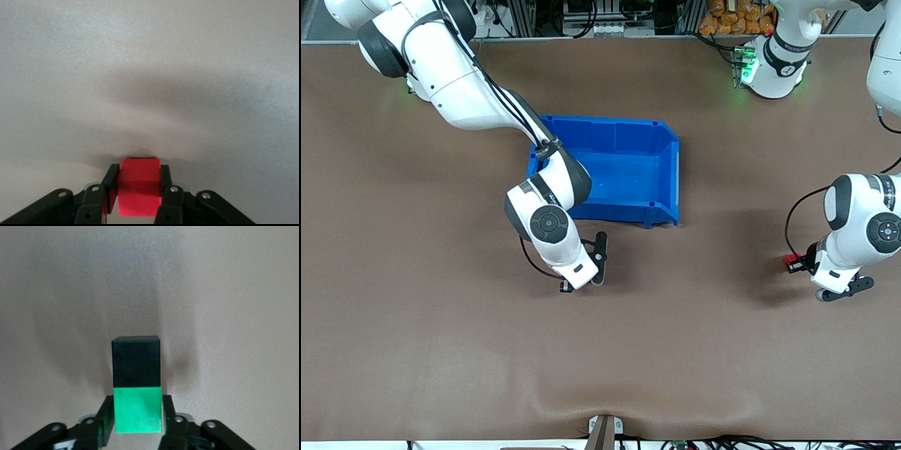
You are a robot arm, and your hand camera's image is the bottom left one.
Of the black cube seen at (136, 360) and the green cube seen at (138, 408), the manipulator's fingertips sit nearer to the green cube.
